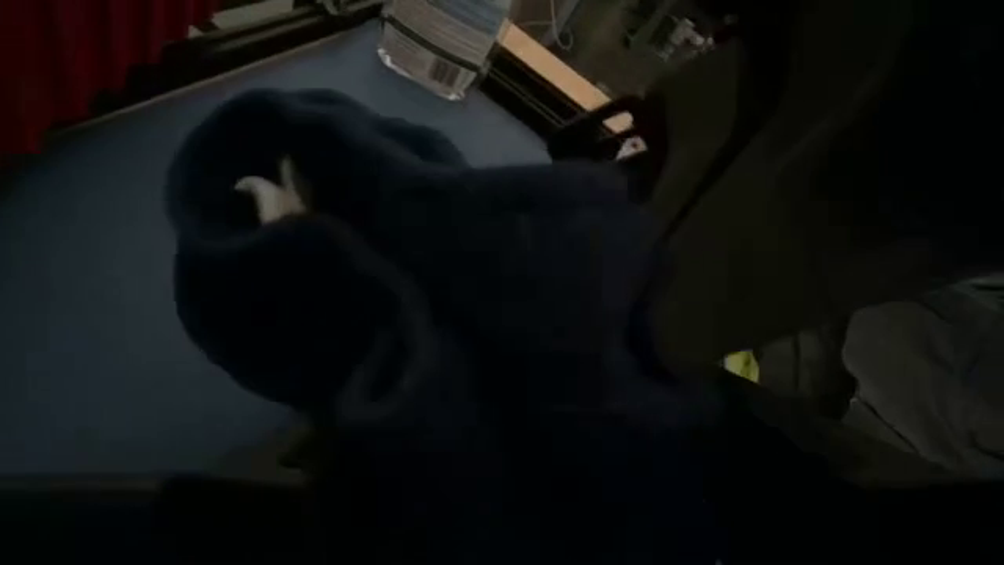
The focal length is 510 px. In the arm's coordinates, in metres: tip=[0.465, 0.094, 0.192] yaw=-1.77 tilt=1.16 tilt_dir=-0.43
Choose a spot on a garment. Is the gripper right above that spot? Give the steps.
Garment: pixel (471, 314)
Going straight down, the gripper lands at: (553, 376)
Gap right in the image ≈ -0.027 m
Gap up in the image ≈ -0.007 m (measured in the arm's xy plane; from this camera angle, the point appears above the landing spot)
Image right, in the arm's axes = (cos(yaw), sin(yaw)) = (cos(-1.77), sin(-1.77)) = (-0.198, -0.980)
Image up, in the arm's axes = (-sin(yaw), cos(yaw)) = (0.980, -0.198)
Move = gap right · image right + gap up · image up = -0.027 · (-0.198, -0.980) + (-0.007) · (0.980, -0.198) = (-0.002, 0.028) m
New position = tip + move = (0.465, 0.094) + (-0.002, 0.028) = (0.463, 0.122) m
Distance to move = √((-0.002)² + 0.028²) = 0.028 m
Lined up (within 0.02 m)? 0.028 ≥ 0.02, so no
